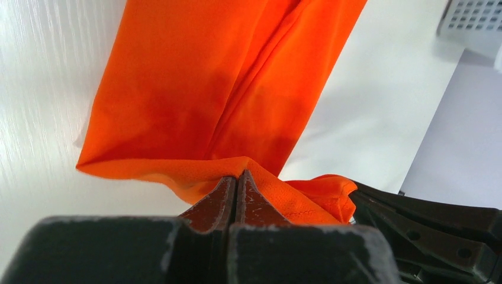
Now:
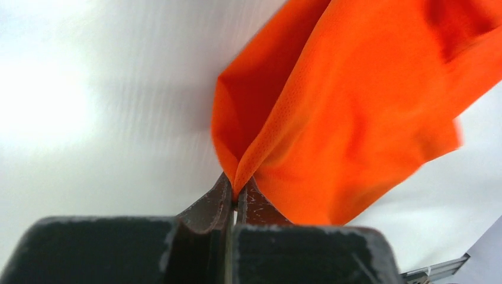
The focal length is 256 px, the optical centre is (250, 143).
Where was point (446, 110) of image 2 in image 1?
[313, 75]
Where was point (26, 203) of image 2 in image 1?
out of view
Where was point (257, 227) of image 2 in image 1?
on the gripper
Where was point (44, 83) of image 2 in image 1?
out of view
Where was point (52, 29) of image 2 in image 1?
out of view
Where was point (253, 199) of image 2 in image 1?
on the gripper
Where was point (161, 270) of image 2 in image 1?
on the gripper
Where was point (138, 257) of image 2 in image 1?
on the gripper
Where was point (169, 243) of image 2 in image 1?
on the gripper
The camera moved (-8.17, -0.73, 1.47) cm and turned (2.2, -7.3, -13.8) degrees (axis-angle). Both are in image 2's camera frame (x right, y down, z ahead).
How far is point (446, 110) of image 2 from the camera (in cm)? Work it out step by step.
In image 1: (313, 75)
Lens distortion: small
Without the rotation = (313, 75) rotated by (-2.2, 7.3, 13.8) degrees = (362, 104)
Disparity in x = 362 - 446 = -84 px
Pixels from centre = 362 - 250 = 112 px
Depth = (focal length * move right - pixels from centre * move ahead) / disparity = (256 * (-8.17) - 112 * 1.47) / (-84) = (-2091.52 - 164.64) / (-84) = -2256.16 / (-84) = 26.9 cm
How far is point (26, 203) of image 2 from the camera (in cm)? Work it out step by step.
In image 1: out of view, so can't triangulate
Estimated depth ~ 15.5 cm
